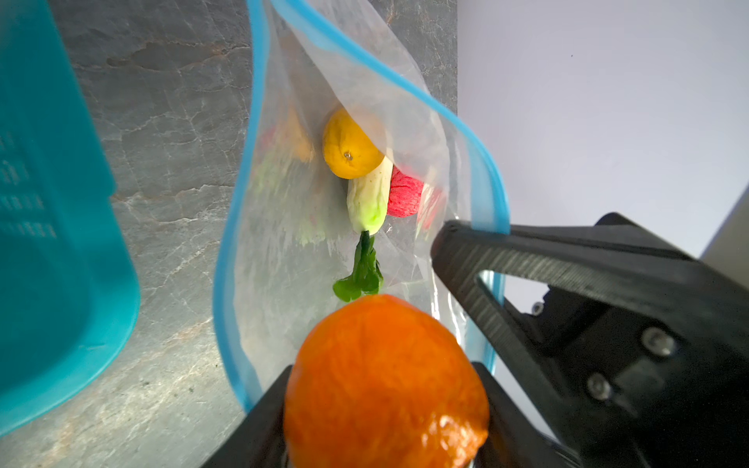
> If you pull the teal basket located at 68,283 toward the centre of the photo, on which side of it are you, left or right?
right
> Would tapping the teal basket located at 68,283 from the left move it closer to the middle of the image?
yes
